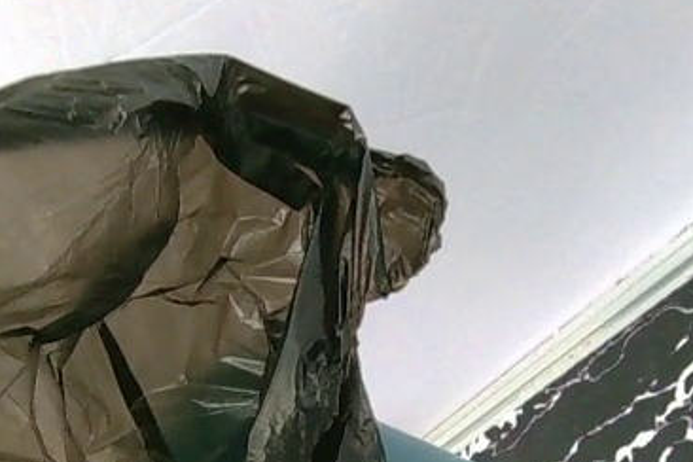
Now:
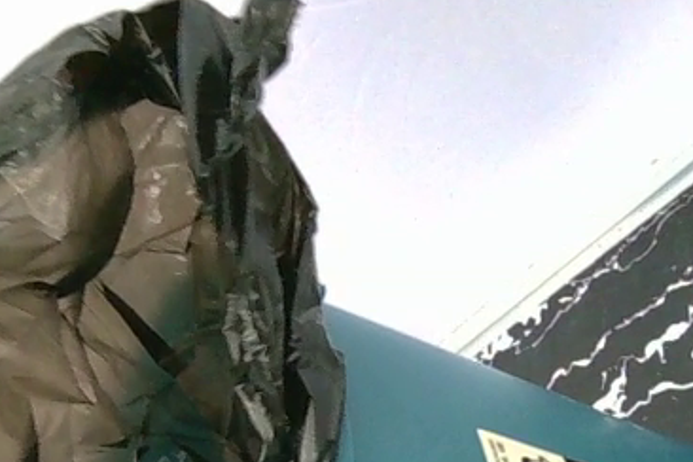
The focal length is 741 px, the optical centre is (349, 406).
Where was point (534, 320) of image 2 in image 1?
[510, 424]
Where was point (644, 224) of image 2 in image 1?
[612, 339]
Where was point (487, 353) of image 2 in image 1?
[465, 453]
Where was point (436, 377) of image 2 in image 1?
out of view
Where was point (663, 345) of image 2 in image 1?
[632, 451]
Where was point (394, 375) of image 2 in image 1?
out of view
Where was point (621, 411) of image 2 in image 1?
out of view
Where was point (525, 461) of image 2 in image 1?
out of view
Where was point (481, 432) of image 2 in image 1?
out of view
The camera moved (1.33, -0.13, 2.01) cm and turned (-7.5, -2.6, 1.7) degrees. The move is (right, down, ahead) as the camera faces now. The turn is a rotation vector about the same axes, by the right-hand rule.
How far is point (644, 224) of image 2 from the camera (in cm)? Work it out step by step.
Match in image 1: (612, 339)
Lens distortion: small
With the camera's turn undone = (612, 339) rotated by (7.5, 2.6, -1.7) degrees = (653, 229)
Disparity in x = 653 - 644 = 9 px, too small to triangulate
Depth ≈ 44.3 cm
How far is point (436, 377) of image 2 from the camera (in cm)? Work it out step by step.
Match in image 1: out of view, so can't triangulate
Depth ≈ 19.6 cm
